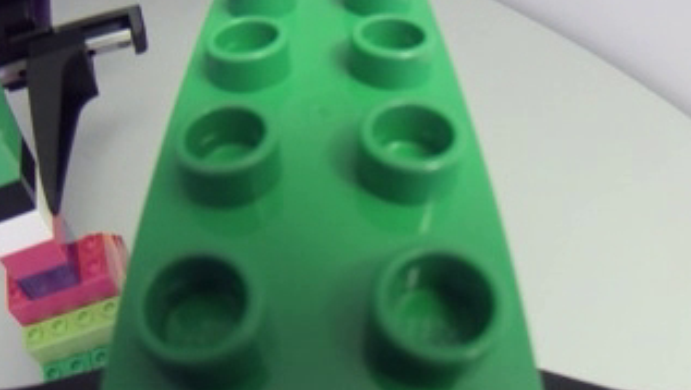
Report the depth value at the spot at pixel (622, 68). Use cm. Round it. 54 cm.
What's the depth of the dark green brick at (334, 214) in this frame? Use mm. 62 mm.
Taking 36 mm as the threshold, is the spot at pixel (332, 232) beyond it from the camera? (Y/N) Y.
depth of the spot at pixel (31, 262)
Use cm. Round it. 20 cm.
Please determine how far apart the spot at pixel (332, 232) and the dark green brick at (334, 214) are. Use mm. 3 mm.
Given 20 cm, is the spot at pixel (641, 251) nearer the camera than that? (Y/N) N.
